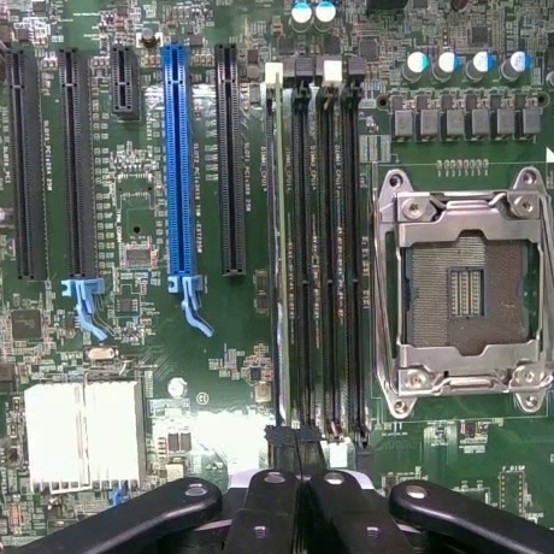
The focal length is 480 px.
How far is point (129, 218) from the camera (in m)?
0.195
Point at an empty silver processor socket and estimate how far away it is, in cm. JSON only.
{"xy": [471, 293], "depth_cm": 19.6}
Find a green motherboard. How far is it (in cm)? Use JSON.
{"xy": [205, 399], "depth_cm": 19.9}
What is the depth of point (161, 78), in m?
0.193
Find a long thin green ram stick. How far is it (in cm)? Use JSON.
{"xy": [278, 241], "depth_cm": 18.7}
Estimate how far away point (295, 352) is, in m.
0.197
